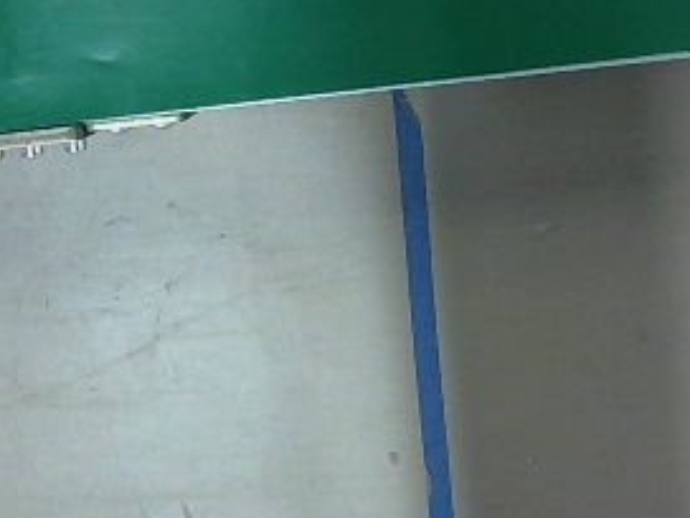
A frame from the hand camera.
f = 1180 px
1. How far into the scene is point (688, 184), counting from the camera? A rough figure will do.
46 cm
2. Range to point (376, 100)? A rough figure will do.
45 cm
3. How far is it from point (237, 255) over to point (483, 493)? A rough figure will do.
14 cm
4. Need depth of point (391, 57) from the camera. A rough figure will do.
38 cm
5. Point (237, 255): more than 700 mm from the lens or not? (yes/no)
No
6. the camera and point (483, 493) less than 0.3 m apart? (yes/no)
No
